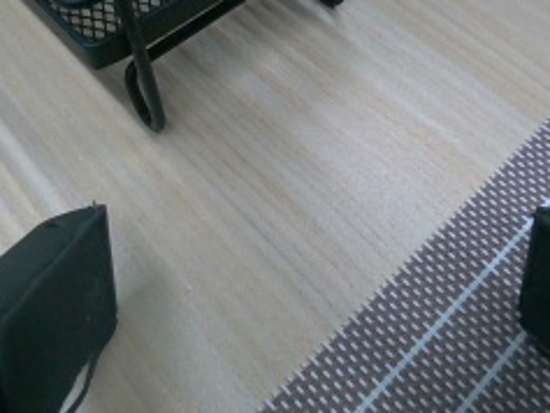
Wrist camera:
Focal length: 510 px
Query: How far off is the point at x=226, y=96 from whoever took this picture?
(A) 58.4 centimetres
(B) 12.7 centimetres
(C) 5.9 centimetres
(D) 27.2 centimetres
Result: B
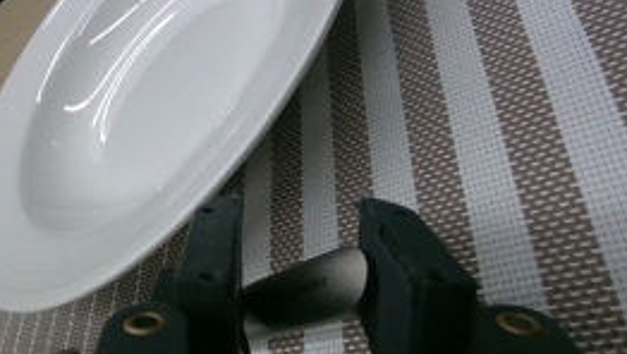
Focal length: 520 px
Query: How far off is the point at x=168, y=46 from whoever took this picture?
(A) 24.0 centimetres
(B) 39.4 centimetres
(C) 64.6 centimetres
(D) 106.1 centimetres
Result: A
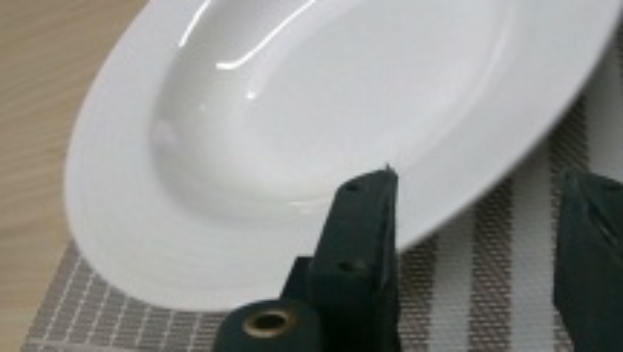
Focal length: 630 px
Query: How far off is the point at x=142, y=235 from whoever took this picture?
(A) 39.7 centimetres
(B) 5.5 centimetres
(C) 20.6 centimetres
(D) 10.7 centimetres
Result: C
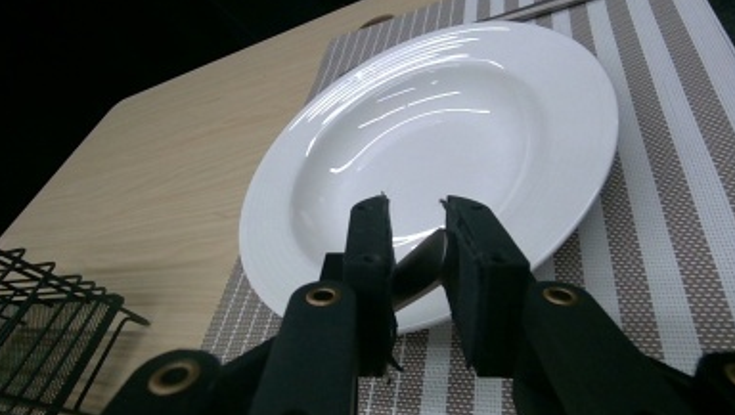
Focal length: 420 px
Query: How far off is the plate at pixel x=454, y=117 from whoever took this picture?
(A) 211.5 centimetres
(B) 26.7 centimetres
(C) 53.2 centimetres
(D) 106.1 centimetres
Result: B
